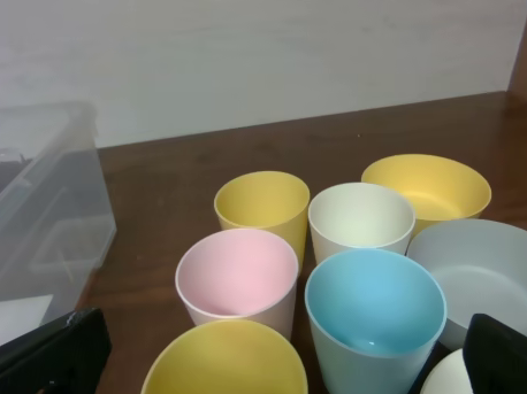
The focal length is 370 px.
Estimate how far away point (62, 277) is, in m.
0.302
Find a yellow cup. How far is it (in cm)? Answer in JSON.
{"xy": [229, 369], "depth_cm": 21.1}
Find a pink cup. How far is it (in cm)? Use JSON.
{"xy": [239, 268], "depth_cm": 27.6}
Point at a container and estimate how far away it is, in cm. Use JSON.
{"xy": [16, 224], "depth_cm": 23.8}
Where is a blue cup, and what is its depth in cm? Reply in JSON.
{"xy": [374, 299], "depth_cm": 25.2}
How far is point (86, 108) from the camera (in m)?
0.346
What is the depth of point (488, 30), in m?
0.611
